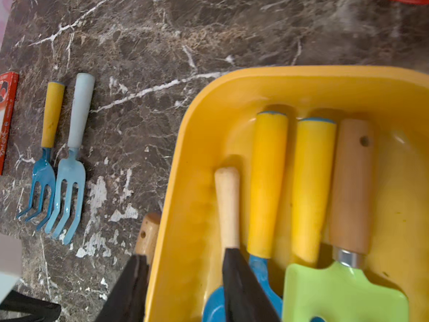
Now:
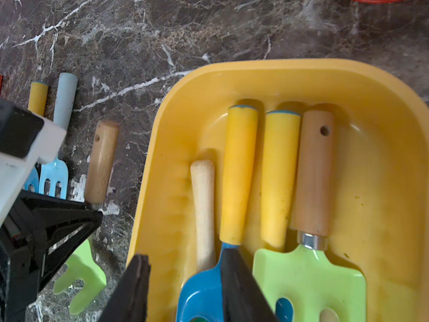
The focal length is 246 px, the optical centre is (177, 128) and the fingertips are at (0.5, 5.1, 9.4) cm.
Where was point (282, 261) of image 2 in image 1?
[316, 277]
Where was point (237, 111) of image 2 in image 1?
[267, 118]
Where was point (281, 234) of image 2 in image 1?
[314, 249]
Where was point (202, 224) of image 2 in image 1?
[227, 234]
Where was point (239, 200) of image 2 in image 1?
[268, 210]
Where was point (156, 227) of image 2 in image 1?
[180, 235]
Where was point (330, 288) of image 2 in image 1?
[369, 309]
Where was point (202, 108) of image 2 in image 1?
[228, 113]
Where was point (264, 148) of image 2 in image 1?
[296, 157]
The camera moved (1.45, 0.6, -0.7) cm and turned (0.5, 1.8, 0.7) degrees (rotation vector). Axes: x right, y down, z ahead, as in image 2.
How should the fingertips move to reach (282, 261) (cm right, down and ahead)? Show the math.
Same point in image 1: (316, 277)
Lens distortion: small
Without the rotation = (316, 277) rotated by (-0.5, -1.8, -0.7) degrees = (308, 276)
Shift in x = 308 - 282 = 26 px
Pixels from centre = 308 - 177 = 131 px
Depth = (focal length × move right - pixels from centre × move ahead) / shift = (246 × 1.45 - 131 × (-0.7)) / 26 = (356.7 - (-91.7)) / 26 = 448.4 / 26 = 17.2 cm
Right of the camera ≈ 7.4 cm
Down from the camera ≈ 8.6 cm
Offset = (right, down, depth) - fingertips = (7.4, 8.6, 17.2) - (0.5, 5.1, 9.4) = (6.9, 3.5, 7.8) cm
Between the fingers? no
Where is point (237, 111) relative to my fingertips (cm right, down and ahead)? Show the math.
Same point in image 1: (267, 118)
Lens distortion: small
Without the rotation = (267, 118) rotated by (-0.5, -1.8, -0.7) degrees = (258, 119)
Shift in x = 258 - 237 = 21 px
Pixels from centre = 258 - 177 = 81 px
Depth = (focal length × move right - pixels from centre × move ahead) / shift = (246 × 1.45 - 81 × (-0.7)) / 21 = (356.7 - (-56.7)) / 21 = 413.4 / 21 = 19.7 cm
Right of the camera ≈ 4.8 cm
Down from the camera ≈ -1.2 cm
Offset = (right, down, depth) - fingertips = (4.8, -1.2, 19.7) - (0.5, 5.1, 9.4) = (4.3, -6.3, 10.3) cm
Between the fingers? no
